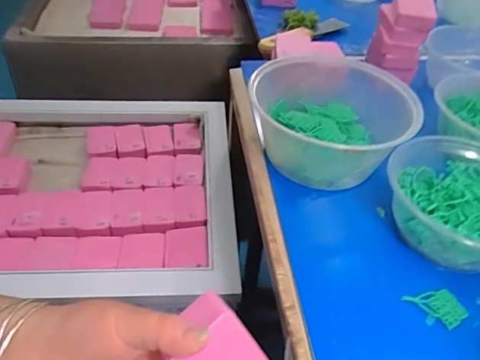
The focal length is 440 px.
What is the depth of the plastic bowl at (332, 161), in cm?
46.9
